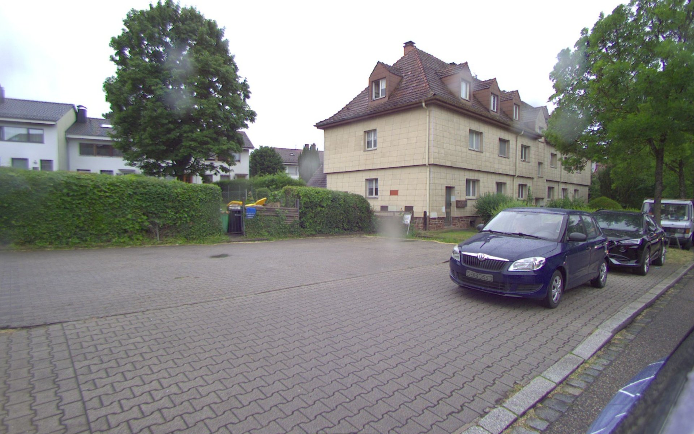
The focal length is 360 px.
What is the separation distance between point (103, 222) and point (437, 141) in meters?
14.0

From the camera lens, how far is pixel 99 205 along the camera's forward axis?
34.7 ft

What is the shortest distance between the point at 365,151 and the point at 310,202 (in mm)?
6100

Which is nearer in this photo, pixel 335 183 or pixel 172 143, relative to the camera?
pixel 335 183

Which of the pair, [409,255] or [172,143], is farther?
[172,143]

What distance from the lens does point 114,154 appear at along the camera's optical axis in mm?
38318

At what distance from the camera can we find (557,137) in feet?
50.5

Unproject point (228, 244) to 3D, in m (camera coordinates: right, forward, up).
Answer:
(-3.85, 12.19, -1.02)

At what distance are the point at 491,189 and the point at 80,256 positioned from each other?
20236 mm

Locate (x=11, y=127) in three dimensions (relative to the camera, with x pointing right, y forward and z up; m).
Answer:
(-29.52, 31.99, 7.34)

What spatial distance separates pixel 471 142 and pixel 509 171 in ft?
15.7

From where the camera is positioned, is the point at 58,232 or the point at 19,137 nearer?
the point at 58,232

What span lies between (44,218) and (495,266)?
11.2m

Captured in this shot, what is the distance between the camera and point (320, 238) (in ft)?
48.4

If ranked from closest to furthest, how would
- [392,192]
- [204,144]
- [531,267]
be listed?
1. [531,267]
2. [392,192]
3. [204,144]

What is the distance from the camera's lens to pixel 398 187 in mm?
18940

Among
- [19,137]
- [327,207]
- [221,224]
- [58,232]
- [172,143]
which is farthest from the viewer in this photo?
[19,137]

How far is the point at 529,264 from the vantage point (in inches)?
206

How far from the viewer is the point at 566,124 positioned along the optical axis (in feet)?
46.6

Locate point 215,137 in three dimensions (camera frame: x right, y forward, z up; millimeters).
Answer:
(-11076, 31408, 6320)

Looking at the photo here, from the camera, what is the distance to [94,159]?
3744 centimetres

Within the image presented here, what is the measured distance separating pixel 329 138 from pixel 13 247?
54.1 feet

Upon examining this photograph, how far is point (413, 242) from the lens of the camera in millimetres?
14157
